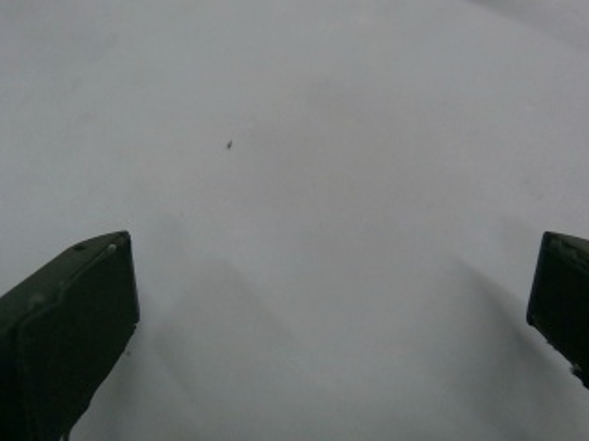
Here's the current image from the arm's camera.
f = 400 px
What distance is the point at (x=177, y=33) from the camera at (cm)? Answer in a sentence. Looking through the camera, the point at (x=177, y=33) is about 14.6 centimeters away.
Give me the depth of the point at (x=503, y=258). Report lengths in cm. Answer in a sentence. Measured from the camera, the point at (x=503, y=258) is 11.1 centimeters away.
Is the point at (x=265, y=293) or the point at (x=190, y=35) the nearer one? Answer in a sentence. Comparing the point at (x=265, y=293) with the point at (x=190, y=35), the nearer to the camera is the point at (x=265, y=293).
How far does the point at (x=457, y=339) lie from the point of view of this shot (cm)? Answer in a sentence. The distance between the camera and the point at (x=457, y=339) comes out to 10.2 centimeters.
Tell me the distance between the camera and the point at (x=516, y=263). Report lengths in cm. Answer in a sentence. Measured from the camera, the point at (x=516, y=263) is 11.0 centimeters away.
